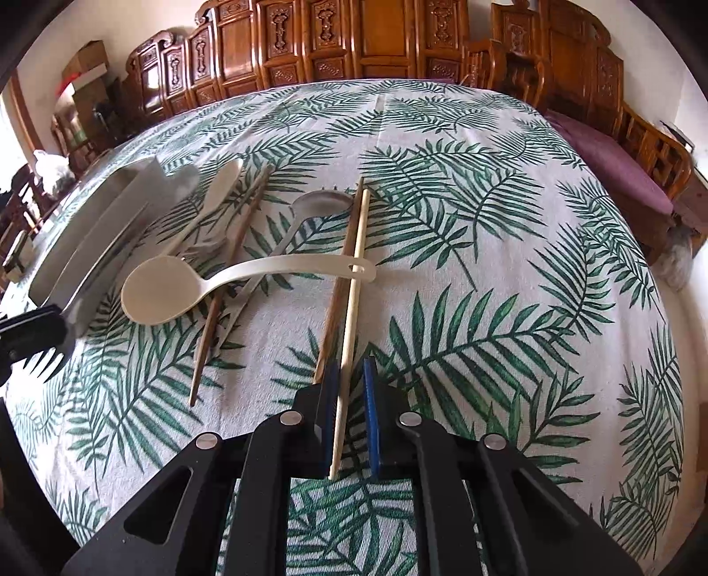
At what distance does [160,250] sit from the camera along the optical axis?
0.650 feet

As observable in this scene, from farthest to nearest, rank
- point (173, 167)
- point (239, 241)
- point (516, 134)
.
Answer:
point (173, 167) → point (516, 134) → point (239, 241)

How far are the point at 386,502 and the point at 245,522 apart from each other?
0.081m

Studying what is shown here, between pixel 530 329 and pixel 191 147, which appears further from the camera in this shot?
pixel 191 147

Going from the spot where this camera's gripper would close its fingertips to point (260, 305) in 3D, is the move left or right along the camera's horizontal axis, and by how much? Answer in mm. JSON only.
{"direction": "left", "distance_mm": 56}

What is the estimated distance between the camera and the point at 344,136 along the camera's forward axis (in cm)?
27.0

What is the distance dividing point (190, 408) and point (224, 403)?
2.3 centimetres

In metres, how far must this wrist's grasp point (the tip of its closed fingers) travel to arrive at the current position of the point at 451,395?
0.048

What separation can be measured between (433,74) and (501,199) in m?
1.046

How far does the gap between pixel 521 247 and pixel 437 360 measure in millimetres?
109

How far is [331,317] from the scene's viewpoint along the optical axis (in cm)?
14.7

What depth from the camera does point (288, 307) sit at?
0.504 ft

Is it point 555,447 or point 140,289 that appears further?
point 140,289

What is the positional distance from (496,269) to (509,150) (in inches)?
7.99

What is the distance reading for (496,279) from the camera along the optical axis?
0.152 meters

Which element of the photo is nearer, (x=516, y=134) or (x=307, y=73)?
(x=516, y=134)

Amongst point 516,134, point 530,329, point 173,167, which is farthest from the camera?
point 173,167

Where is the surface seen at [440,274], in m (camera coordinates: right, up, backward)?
(0.053, 0.015, -0.158)

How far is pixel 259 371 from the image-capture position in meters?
0.134

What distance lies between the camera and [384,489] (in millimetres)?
98

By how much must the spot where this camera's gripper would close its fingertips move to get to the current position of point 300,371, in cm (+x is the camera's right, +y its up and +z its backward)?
(-2.7, 0.0, -0.3)

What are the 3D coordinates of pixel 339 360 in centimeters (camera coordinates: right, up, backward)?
(-0.6, -3.1, -13.4)

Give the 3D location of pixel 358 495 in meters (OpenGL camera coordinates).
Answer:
(0.003, -0.086, -0.098)

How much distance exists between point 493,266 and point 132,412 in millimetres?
251

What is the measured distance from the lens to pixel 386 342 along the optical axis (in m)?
0.138

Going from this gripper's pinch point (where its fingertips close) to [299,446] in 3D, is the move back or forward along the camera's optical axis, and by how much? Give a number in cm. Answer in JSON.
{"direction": "back", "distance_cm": 6.3}

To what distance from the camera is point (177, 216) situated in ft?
0.731
